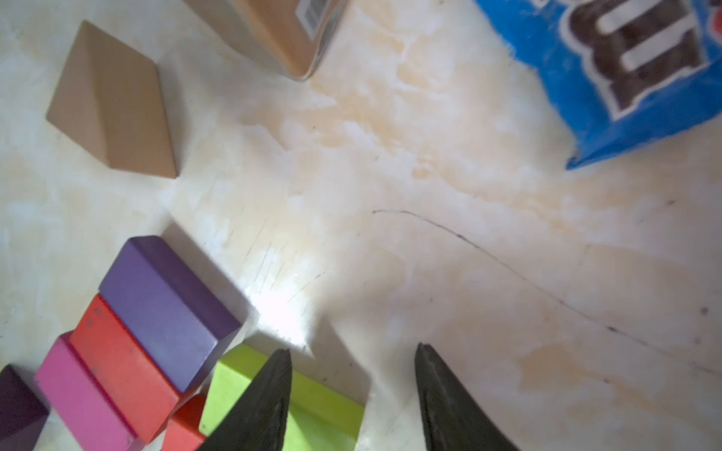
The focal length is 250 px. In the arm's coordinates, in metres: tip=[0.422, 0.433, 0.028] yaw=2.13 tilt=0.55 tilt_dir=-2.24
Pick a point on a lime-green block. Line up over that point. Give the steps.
Lime-green block: pixel (324, 406)
Where the gripper would land: (361, 342)
Error right in the image ~ -0.013 m
Error up in the image ~ -0.021 m
Image right, in the arm's axes = (cos(yaw), sin(yaw)) = (cos(2.13), sin(2.13)) = (-0.531, 0.848)
Image up, in the arm's axes = (-sin(yaw), cos(yaw)) = (-0.848, -0.531)
Move = error right * image right + error up * image up = -0.013 * (-0.531, 0.848) + (-0.021) * (-0.848, -0.531) = (0.025, 0.000) m
Target = tip + move = (0.422, 0.433) + (0.025, 0.000) = (0.447, 0.433) m
Length of the move = sqrt(0.025**2 + 0.000**2) = 0.025 m
Lined up to begin with (within 0.02 m)? 0.025 >= 0.02, so no
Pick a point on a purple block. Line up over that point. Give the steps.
Purple block: pixel (164, 308)
Where the gripper would land: (361, 342)
Error right in the image ~ -0.085 m
Error up in the image ~ 0.012 m
Image right, in the arm's axes = (cos(yaw), sin(yaw)) = (cos(2.13), sin(2.13)) = (-0.531, 0.848)
Image up, in the arm's axes = (-sin(yaw), cos(yaw)) = (-0.848, -0.531)
Move = error right * image right + error up * image up = -0.085 * (-0.531, 0.848) + 0.012 * (-0.848, -0.531) = (0.035, -0.078) m
Target = tip + move = (0.422, 0.433) + (0.035, -0.078) = (0.457, 0.355) m
Length of the move = sqrt(0.035**2 + (-0.078)**2) = 0.085 m
Lined up to begin with (within 0.02 m)? 0.085 >= 0.02, so no
